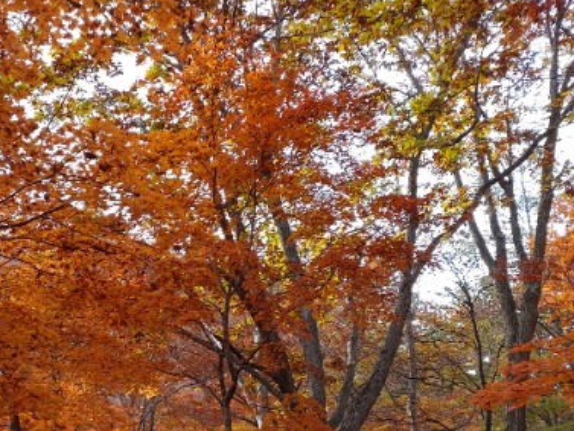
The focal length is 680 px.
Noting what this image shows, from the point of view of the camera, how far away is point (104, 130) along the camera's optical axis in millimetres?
5549

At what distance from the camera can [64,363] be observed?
24.7 ft

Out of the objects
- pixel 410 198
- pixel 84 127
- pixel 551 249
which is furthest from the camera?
pixel 551 249

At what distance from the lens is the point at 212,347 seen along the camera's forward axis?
8.05 meters

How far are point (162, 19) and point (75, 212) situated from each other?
1683 millimetres

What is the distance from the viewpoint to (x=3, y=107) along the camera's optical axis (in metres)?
4.94

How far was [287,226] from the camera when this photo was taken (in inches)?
381

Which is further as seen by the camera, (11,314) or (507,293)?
(507,293)

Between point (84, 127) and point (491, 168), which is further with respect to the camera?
point (491, 168)

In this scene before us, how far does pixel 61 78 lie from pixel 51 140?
3844 millimetres

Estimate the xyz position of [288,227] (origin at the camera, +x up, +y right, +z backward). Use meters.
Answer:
(-0.18, 0.00, -9.79)

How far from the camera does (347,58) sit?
1030 centimetres

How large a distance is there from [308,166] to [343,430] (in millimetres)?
3532

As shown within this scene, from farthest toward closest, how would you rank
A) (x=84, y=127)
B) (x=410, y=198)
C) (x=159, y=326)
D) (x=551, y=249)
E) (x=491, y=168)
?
(x=551, y=249), (x=491, y=168), (x=410, y=198), (x=159, y=326), (x=84, y=127)

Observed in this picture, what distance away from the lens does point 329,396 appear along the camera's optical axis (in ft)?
48.4

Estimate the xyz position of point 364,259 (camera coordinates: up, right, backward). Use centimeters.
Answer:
(-55, 92, -851)

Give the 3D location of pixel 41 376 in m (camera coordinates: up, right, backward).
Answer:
(-2.13, -3.23, -8.48)

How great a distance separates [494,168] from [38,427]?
799 centimetres

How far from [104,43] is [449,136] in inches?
258

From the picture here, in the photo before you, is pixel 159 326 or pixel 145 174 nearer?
pixel 145 174

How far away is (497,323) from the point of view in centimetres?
2224

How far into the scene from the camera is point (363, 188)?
360 inches

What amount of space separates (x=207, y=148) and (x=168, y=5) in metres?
2.24
